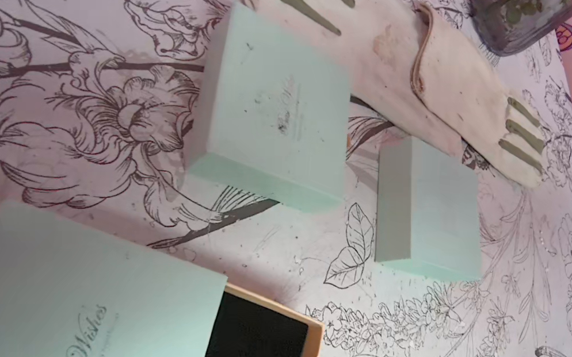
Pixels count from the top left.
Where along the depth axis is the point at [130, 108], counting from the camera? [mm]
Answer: 223 millimetres.
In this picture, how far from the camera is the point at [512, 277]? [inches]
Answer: 15.5 inches.
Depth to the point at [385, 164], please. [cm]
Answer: 31.1 centimetres.
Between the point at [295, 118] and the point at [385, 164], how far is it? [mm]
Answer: 109 millimetres.
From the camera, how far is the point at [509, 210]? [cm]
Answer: 42.3 centimetres.
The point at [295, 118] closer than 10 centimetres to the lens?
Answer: No.
